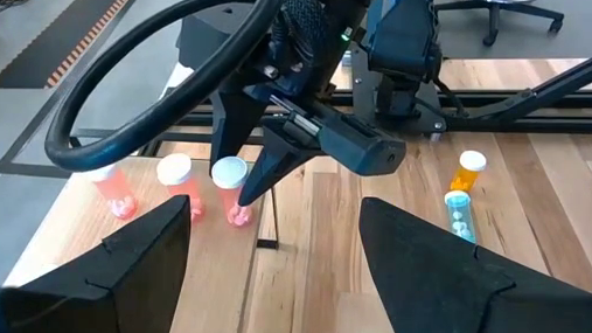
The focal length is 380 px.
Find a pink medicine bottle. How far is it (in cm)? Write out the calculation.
Position in the image: (108, 177)
Opposite edges: (104, 197), (127, 180)
Span in the image = sqrt((127 - 104)^2 + (197 - 180)^2) = 29 px
True span ≈ 2.3 cm
Depth = focal length * true span / span in the image = 380 * 2.3 / 29 = 30.1 cm
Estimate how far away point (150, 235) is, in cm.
7.8
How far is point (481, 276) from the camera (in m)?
0.06
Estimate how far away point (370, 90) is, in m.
0.59
